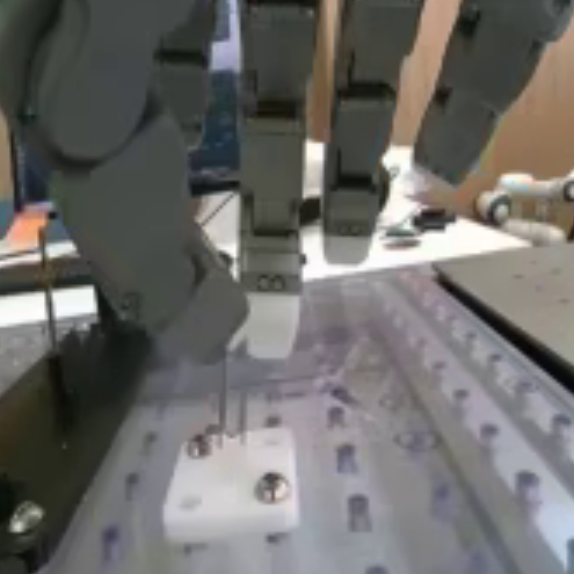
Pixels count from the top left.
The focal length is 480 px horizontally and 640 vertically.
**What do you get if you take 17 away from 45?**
Taking 17 away from 45 leaves 28.

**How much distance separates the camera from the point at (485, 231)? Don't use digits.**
seventy-six centimetres

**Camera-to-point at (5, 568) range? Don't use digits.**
twelve centimetres

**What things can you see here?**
I can see a grey robotic hand, a small white block with screws and thin metal pins, a clear plastic surface with holes, and a white table in the background.

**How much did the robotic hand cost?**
Can't tell from the photo.

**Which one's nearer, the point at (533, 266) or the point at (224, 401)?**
the point at (224, 401)

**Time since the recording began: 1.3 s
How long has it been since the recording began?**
It has been 1.3 seconds since the recording began.

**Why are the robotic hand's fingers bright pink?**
The fingers aren't bright pink; they are mostly dark grey.

